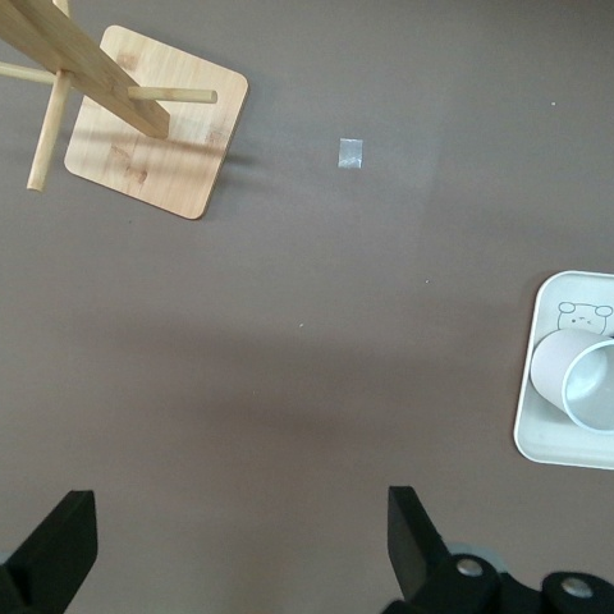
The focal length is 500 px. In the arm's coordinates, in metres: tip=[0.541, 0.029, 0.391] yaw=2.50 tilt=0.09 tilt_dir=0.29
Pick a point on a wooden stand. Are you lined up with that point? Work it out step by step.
Wooden stand: at (151, 122)
Spot straight below the gripper: (286, 311)
Offset right in the image ≈ -0.123 m
Offset up in the image ≈ 0.193 m
Image right, in the arm's axes = (cos(yaw), sin(yaw)) = (cos(2.50), sin(2.50)) = (-0.801, 0.598)
Image up, in the arm's axes = (-sin(yaw), cos(yaw)) = (-0.598, -0.801)
Move = offset right × image right + offset up × image up = -0.123 × (-0.801, 0.598) + 0.193 × (-0.598, -0.801) = (-0.017, -0.228) m
New position = tip + move = (0.541, 0.029) + (-0.017, -0.228) = (0.524, -0.199) m
Distance to move = √((-0.017)² + (-0.228)²) = 0.229 m
Lined up (within 0.02 m)? 0.229 ≥ 0.02, so no
